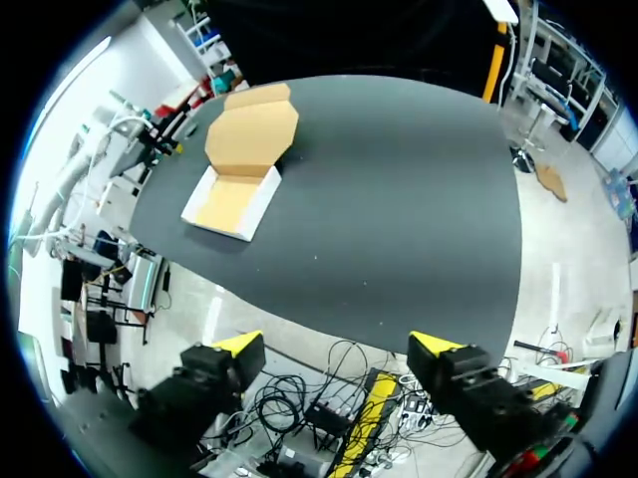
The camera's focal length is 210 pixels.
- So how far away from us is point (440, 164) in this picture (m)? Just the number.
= 0.329
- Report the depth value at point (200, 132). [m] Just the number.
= 0.558
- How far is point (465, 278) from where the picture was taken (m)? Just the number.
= 0.268
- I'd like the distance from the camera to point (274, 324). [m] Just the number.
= 1.061
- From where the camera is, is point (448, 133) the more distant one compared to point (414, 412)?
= no
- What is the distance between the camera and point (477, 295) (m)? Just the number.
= 0.257
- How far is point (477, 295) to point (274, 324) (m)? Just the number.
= 1.015
